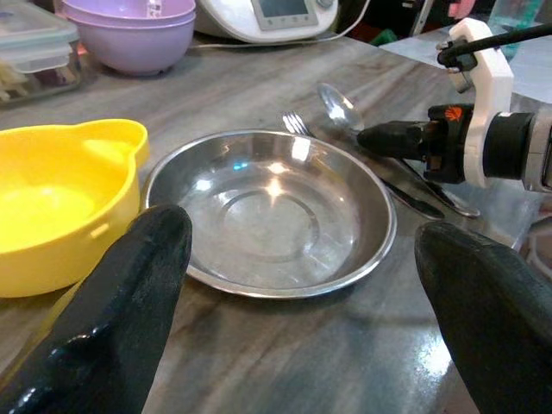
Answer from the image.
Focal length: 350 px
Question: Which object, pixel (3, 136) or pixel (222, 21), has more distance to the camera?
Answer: Pixel (222, 21).

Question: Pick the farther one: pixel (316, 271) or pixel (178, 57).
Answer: Pixel (178, 57).

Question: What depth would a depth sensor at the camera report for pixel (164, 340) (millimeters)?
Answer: Roughly 81 mm.

